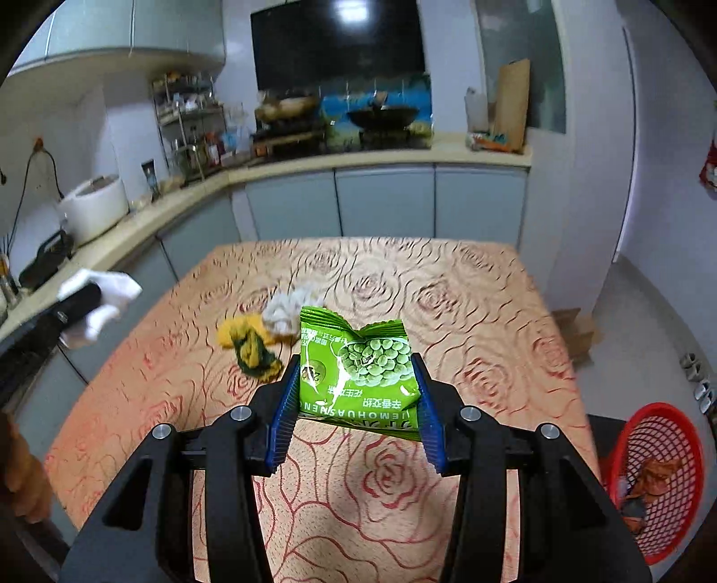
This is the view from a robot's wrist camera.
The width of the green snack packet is five centimetres.
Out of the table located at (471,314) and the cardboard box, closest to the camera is the table.
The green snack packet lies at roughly ten centimetres from the camera.
